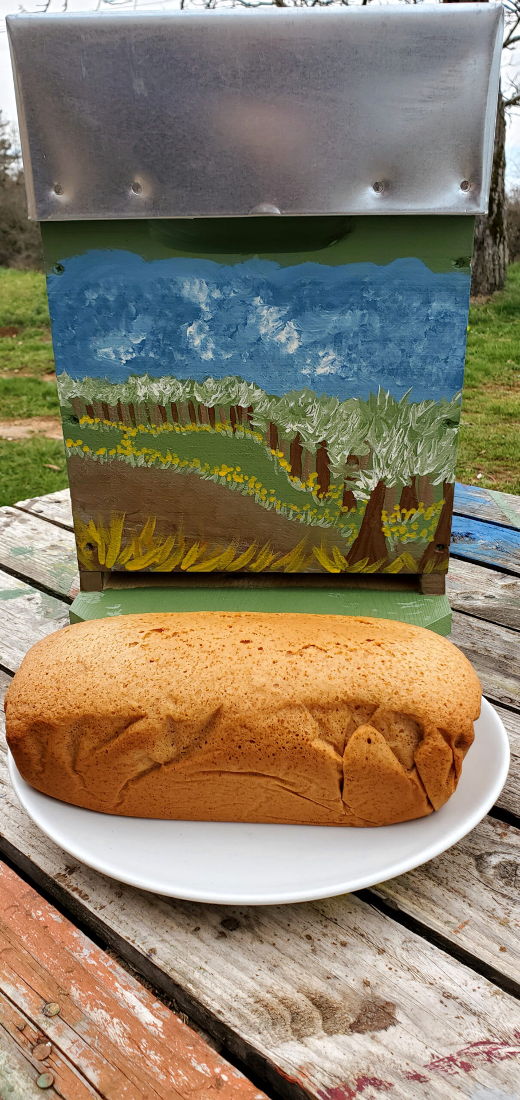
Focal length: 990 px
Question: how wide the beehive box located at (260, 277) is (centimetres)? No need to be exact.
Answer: 28 cm

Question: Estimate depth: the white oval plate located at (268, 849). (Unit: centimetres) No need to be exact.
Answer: 54 cm

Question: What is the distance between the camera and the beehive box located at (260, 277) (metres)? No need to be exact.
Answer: 0.67 m

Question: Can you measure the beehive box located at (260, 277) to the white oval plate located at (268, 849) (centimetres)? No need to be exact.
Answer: 37 cm

